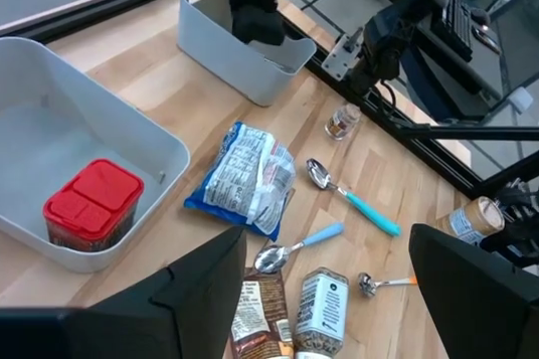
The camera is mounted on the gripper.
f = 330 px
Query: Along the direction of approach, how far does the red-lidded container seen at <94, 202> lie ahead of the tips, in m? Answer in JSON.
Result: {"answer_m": 0.134}
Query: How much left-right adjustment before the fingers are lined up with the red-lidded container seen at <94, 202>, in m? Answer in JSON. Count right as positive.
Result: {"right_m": -0.171}
